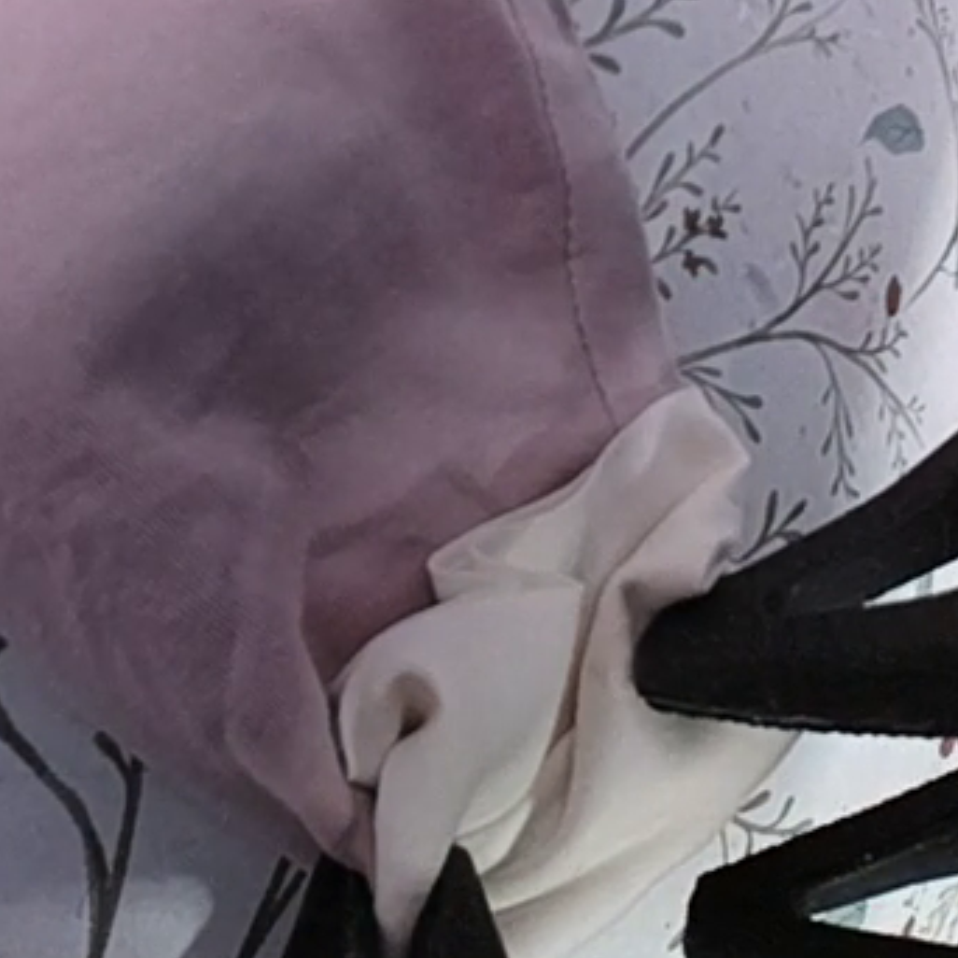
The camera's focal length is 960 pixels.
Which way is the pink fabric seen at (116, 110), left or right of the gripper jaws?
Left.
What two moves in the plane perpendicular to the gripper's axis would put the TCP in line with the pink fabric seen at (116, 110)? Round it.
Left 0.02 meters, up 0.08 meters.
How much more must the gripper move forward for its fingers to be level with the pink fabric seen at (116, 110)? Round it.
0.02 meters.
